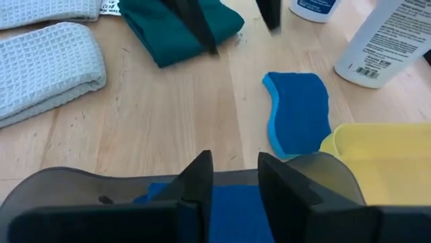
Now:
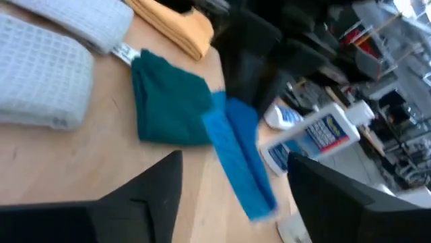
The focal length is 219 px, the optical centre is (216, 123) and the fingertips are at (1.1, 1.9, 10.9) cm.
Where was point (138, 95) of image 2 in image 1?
[137, 33]
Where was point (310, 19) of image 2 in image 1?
out of view
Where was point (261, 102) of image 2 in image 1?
out of view
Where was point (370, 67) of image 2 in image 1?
out of view
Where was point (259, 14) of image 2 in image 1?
out of view
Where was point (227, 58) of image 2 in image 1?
out of view
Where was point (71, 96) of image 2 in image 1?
[85, 62]
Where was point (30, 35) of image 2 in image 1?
[38, 39]
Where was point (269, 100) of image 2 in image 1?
out of view
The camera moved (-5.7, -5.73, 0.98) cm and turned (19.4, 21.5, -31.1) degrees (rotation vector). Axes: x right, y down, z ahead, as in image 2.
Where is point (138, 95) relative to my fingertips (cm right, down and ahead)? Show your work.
In image 1: (137, 33)
Lens distortion: small
With the camera's turn undone = (137, 33) rotated by (-19.4, -21.5, 31.1) degrees = (93, 50)
Disparity in x = 93 − 138 = -45 px
Pixels from centre = 93 − 216 = -123 px
Depth = (focal length × move right − pixels from centre × move ahead) ÷ disparity = (219 × (-5.7) − (-123) × 0.98) ÷ (-45) = (-1248.3 − (-120.54)) ÷ (-45) = -1127.76 ÷ (-45) = 25.1 cm
Right of the camera = (x − centre x) × depth ÷ focal length = (138 − 216) × 25.1 ÷ 219 = -8.9 cm
Down from the camera = (y − centre y) × depth ÷ focal length = (95 − 123) × 25.1 ÷ 219 = -3.2 cm
Offset = (right, down, depth) − fingertips = (-8.9, -3.2, 25.1) − (1.1, 1.9, 10.9) = (-10.0, -5.1, 14.2) cm
If I closed now, would that point be between the fingertips? no
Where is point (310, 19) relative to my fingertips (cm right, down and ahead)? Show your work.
In image 1: out of view, so can't triangulate
Depth ≈ 15.2 cm
Right of the camera = (x − centre x) × depth ÷ focal length = (310 − 216) × 15.2 ÷ 219 = 6.5 cm
Down from the camera = (y − centre y) × depth ÷ focal length = (19 − 123) × 15.2 ÷ 219 = -7.2 cm
Offset = (right, down, depth) − fingertips = (6.5, -7.2, 15.2) − (1.1, 1.9, 10.9) = (5.4, -9.1, 4.3) cm
If I closed now, would that point be between the fingertips? no
